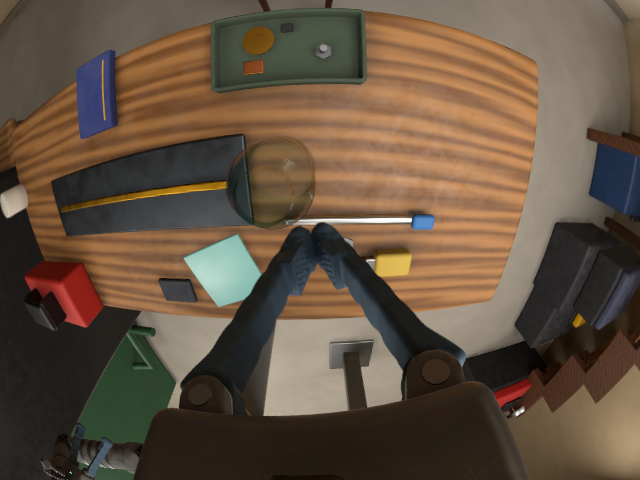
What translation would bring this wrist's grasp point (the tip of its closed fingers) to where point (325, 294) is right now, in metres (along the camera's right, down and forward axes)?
(0.017, 0.125, 0.393)

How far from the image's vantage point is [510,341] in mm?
2125

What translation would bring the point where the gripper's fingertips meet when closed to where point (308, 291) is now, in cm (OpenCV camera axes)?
(-2.2, 11.7, 38.8)

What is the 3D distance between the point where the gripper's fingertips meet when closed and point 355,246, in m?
0.345

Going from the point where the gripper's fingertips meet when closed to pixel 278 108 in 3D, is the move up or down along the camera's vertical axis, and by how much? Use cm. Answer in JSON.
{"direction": "up", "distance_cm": 23.2}

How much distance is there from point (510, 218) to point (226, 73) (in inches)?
27.58

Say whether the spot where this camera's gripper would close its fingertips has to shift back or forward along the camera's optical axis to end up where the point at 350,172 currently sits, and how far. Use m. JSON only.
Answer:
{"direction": "forward", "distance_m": 0.265}

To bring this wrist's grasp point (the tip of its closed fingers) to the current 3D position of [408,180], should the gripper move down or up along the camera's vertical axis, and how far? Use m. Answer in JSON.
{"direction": "up", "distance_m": 0.118}

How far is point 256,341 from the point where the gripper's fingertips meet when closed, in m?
0.088

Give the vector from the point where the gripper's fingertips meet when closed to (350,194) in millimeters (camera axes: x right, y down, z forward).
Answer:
(62, -89, 284)

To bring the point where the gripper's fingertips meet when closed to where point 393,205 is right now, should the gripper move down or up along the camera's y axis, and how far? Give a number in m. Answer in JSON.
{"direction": "up", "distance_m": 0.071}

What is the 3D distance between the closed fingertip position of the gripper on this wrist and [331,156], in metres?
0.295

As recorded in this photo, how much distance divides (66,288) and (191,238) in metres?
0.476

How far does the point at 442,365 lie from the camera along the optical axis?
0.202 feet

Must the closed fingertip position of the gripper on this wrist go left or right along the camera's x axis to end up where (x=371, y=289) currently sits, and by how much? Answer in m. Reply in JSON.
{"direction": "right", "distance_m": 0.027}

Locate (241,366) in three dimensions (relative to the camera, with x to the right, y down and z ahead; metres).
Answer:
(-0.033, 0.053, 0.090)

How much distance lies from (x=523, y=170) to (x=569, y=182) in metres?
1.823

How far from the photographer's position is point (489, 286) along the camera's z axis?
58.6cm

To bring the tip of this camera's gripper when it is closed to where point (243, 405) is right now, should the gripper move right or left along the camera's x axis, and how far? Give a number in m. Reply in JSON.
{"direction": "left", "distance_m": 0.025}

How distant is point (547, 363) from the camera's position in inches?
92.00
